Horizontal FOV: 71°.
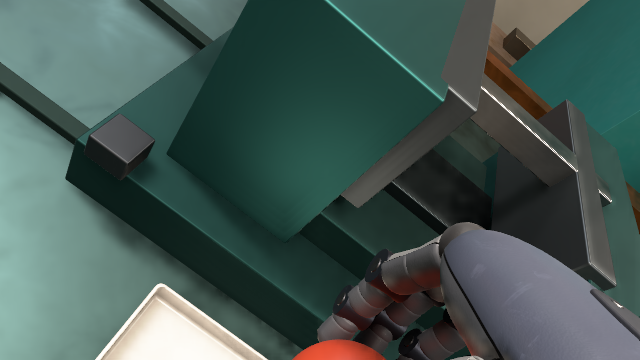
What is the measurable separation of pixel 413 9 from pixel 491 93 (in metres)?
0.12

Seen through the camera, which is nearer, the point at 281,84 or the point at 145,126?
the point at 281,84

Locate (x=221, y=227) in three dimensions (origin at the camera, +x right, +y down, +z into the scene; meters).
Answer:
(-0.082, 0.040, 0.374)

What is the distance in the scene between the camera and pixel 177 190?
37.0 cm

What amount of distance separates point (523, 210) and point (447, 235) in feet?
1.10

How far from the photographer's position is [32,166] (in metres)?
0.38

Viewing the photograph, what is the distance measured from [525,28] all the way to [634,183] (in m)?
2.70

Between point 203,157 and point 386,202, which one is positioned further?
point 386,202

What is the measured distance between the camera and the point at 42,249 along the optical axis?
34.7cm

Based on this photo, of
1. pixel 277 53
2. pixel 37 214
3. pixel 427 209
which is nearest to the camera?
pixel 277 53

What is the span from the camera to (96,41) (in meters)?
0.48

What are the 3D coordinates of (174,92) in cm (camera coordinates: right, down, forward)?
(-13.8, -8.3, 42.5)

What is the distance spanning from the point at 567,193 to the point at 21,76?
0.51 meters

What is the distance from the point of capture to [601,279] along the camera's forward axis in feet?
1.08

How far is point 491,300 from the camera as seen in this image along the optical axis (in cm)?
10.1

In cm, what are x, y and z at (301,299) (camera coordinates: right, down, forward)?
(-1.6, 10.1, 37.9)

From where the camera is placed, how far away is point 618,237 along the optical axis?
15.89 inches

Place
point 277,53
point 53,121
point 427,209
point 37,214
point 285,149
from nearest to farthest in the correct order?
1. point 277,53
2. point 285,149
3. point 37,214
4. point 53,121
5. point 427,209

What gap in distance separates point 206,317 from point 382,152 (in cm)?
19.8

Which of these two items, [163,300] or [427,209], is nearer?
[163,300]

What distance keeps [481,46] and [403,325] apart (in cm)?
24.9

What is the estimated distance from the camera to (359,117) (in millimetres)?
293

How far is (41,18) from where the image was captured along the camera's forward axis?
0.46m
